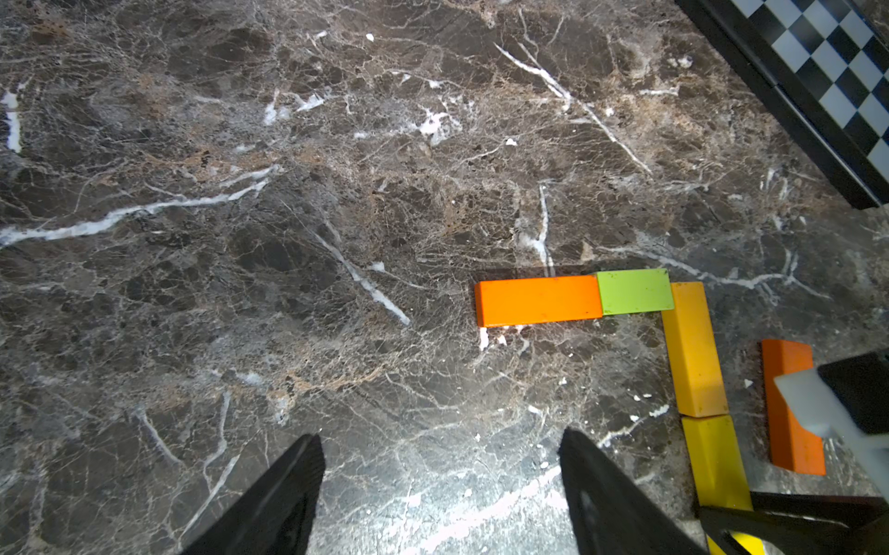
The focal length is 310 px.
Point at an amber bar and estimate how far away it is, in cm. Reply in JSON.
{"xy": [695, 348], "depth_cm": 22.9}
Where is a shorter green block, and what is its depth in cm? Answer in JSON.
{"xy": [634, 291], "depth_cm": 22.8}
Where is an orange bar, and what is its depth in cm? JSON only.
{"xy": [539, 300], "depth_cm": 21.5}
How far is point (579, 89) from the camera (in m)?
0.27
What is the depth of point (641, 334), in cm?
24.0
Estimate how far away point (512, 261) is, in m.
0.23
